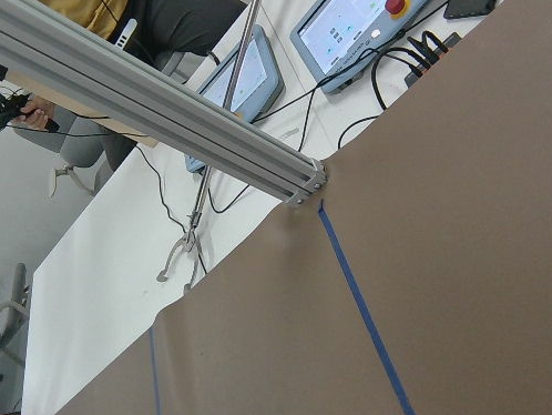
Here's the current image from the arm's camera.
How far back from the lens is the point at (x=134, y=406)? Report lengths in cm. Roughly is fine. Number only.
83
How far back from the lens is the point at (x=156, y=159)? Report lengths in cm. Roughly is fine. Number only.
131
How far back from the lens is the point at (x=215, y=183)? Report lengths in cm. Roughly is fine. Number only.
108
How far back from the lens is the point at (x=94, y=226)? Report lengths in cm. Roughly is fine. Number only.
146
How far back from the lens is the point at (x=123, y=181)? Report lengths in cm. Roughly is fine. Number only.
143
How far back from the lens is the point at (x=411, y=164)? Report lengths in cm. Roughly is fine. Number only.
59
